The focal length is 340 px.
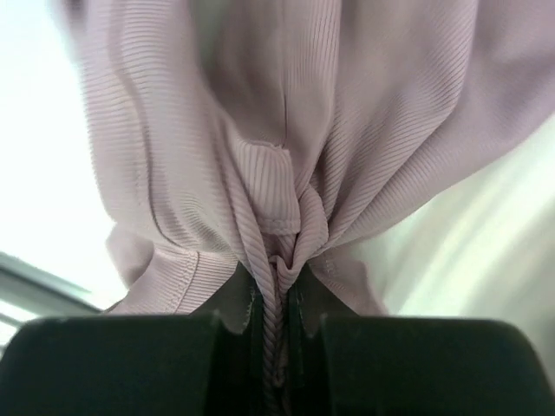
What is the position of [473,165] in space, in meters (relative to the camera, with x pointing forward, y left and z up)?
(0.156, -0.089, 0.022)

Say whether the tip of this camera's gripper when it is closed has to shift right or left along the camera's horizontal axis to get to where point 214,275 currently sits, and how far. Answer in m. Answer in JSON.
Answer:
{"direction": "left", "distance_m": 0.027}

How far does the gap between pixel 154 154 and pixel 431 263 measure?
16.0cm

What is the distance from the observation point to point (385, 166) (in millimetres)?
144

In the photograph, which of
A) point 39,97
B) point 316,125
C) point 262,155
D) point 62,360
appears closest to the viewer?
point 62,360

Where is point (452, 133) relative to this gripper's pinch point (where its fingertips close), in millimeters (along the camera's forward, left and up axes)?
(1, -78, 54)

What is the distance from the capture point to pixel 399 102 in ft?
0.48

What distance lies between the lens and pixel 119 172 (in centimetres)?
13.7

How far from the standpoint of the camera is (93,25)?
13.4 centimetres

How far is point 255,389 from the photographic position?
7.9cm

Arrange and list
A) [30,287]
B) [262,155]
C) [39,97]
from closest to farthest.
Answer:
[262,155]
[39,97]
[30,287]

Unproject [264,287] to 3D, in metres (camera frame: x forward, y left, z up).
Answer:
(0.104, 0.005, -0.023)

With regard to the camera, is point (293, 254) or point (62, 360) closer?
point (62, 360)

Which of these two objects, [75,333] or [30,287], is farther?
[30,287]

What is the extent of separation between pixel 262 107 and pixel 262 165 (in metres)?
0.05

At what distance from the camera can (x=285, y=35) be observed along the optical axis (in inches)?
5.58

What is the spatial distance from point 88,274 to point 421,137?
212mm

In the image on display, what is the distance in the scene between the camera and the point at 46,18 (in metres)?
0.16

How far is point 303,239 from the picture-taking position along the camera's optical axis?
124 millimetres

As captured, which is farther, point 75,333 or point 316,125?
point 316,125

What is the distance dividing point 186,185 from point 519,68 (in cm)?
15.4

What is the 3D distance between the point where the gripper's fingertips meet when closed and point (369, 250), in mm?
62

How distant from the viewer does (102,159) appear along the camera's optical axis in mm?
137

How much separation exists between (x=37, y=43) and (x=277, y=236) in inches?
6.20

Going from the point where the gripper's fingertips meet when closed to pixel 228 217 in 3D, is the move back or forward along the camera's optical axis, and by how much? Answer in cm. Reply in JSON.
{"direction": "back", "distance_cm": 2.6}

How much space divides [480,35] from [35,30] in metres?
0.21

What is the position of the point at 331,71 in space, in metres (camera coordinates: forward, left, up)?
(0.140, -0.021, 0.058)
